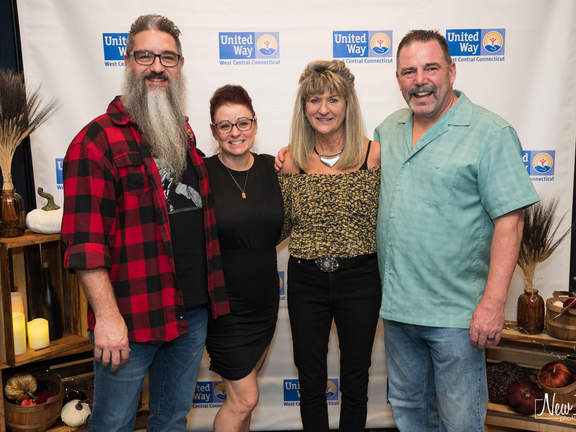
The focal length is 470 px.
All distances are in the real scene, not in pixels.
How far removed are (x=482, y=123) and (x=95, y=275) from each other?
55.6 inches

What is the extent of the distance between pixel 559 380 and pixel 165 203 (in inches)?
80.6

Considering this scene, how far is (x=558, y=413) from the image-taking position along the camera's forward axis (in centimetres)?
224

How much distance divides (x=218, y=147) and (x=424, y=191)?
98cm

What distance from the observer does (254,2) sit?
2.66 m

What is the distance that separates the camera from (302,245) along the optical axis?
74.8 inches

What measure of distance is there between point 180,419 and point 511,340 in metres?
1.64

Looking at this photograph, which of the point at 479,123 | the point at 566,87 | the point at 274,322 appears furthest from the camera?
the point at 566,87

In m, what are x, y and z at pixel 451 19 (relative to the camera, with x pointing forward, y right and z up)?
(2.65, 0.94, 1.13)

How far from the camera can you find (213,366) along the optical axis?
199cm

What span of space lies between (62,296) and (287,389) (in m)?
1.43

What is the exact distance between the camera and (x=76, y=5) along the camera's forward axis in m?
2.63

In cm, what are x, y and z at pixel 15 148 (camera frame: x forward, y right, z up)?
(223, -129, 32)

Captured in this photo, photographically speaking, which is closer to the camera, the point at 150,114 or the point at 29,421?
the point at 150,114

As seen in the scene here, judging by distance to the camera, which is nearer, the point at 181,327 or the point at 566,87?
the point at 181,327

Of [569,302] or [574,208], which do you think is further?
[574,208]

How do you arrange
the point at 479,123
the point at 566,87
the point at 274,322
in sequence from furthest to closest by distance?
the point at 566,87 > the point at 274,322 > the point at 479,123

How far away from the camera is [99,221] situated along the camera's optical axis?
1483 mm

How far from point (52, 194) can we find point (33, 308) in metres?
0.71

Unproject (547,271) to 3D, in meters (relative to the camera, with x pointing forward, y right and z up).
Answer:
(2.77, 1.57, -0.34)

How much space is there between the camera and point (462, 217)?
166cm

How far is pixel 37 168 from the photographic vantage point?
2.73m

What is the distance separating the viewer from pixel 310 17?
2.67m
